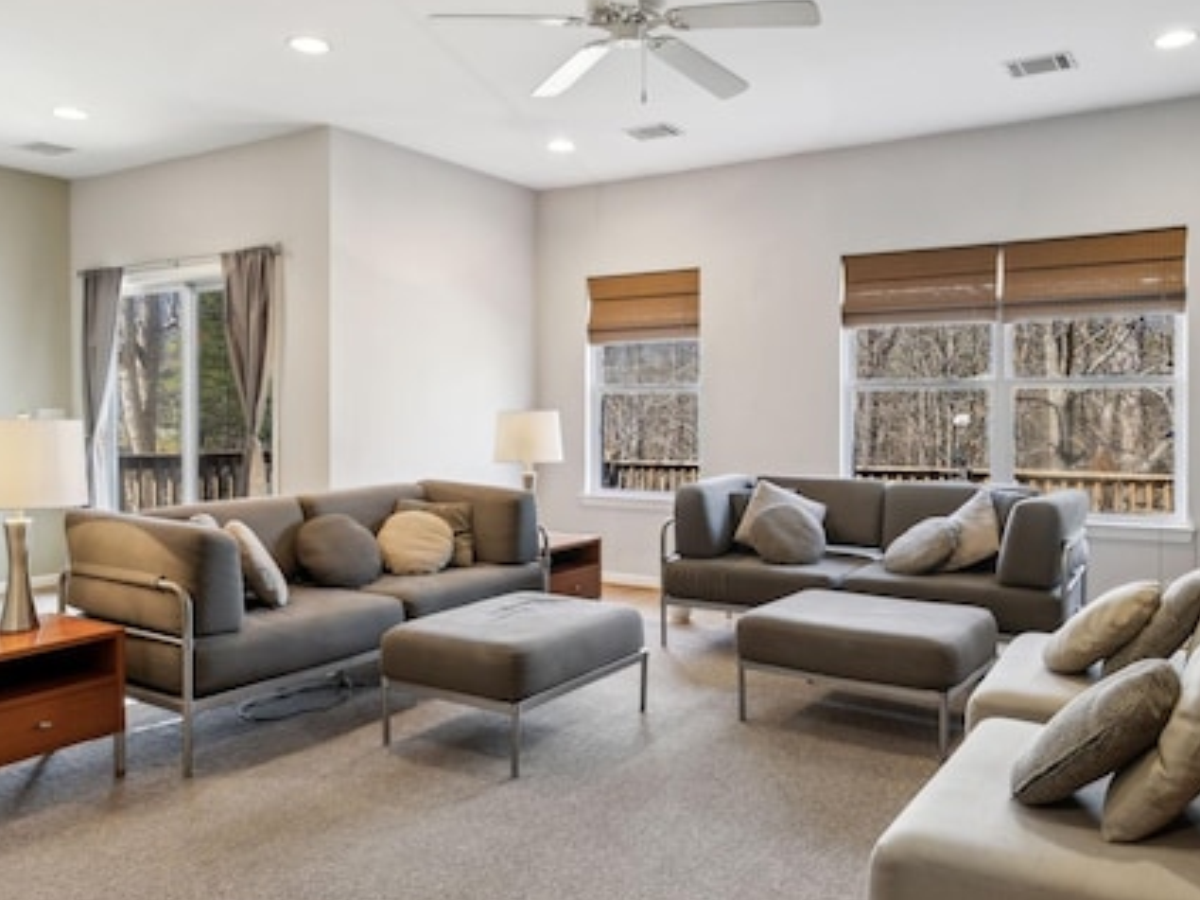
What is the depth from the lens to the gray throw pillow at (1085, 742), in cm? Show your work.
Edge pixels: (1011, 797), (1179, 672)
Physical size parallel to the image plane ≈ 40.9 cm
Size in pixels = sqrt((1179 - 1011)^2 + (797 - 672)^2) = 209 px
Focal length ≈ 990 px
Distance = focal length * physical size / size in pixels = 990 * 40.9 / 209 = 193.7 cm
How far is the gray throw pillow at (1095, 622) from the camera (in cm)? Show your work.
Edge pixels: (1046, 670), (1161, 584)
Physical size parallel to the image plane ≈ 43.6 cm
Size in pixels = sqrt((1161 - 1046)^2 + (670 - 584)^2) = 144 px
Distance = focal length * physical size / size in pixels = 990 * 43.6 / 144 = 299.8 cm
